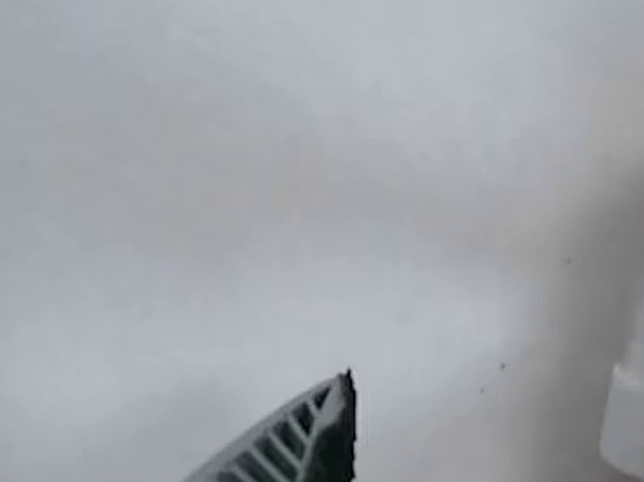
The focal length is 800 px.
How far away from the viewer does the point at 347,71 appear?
0.503 feet

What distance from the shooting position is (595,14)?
0.492 feet

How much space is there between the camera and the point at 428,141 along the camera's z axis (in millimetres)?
154

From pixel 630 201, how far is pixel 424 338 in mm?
49

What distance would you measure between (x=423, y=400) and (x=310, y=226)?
4.4 centimetres

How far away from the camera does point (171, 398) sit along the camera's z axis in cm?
16.8

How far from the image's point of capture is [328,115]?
0.509ft

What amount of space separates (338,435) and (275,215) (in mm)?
55

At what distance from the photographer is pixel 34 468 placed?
17.7 cm

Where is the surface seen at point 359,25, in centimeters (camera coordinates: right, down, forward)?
(0.7, -4.1, 15.3)

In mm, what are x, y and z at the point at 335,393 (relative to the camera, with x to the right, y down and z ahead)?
(2, 24, 124)

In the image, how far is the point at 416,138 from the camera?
6.08 inches

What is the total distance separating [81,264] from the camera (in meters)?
0.167

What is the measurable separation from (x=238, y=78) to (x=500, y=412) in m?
0.085

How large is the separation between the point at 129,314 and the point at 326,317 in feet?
0.131

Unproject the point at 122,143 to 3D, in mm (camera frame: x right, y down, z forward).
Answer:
(-39, -19, 162)

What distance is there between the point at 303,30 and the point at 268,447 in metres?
0.081

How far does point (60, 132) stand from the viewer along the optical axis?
0.541ft
